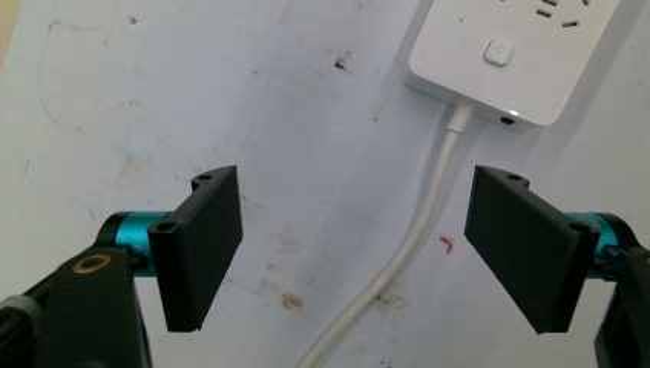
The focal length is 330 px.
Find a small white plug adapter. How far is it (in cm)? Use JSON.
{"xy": [502, 51], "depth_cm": 17.4}
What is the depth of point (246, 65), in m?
0.226
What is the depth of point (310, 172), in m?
0.223
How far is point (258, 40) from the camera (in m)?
0.224
